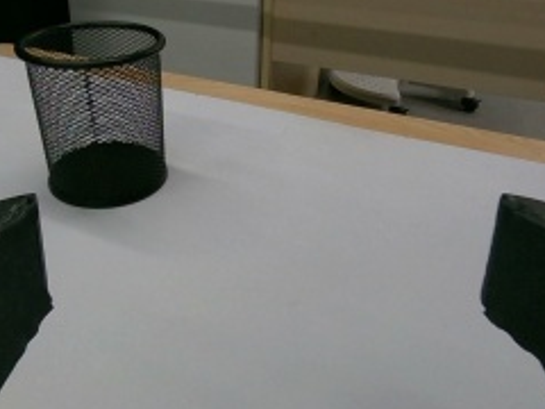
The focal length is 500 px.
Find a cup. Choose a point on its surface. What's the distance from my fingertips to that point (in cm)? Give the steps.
Where the fingertips would meet: at (258, 212), depth: about 11.2 cm
Cup: at (112, 105), depth: about 28.9 cm
Forward = object depth - fingertip depth = 28.9 - 11.2 = 17.7 cm
Right of the fingertips: about -7.1 cm
Down from the fingertips: about -5.2 cm
Straight-line distance = sqrt(forward^2 + right^2 + down^2) = sqrt(17.7^2 + (-7.1)^2 + (-5.2)^2) = 19.8 cm
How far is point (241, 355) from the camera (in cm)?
21.8
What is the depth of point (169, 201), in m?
0.33
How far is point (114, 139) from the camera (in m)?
0.30
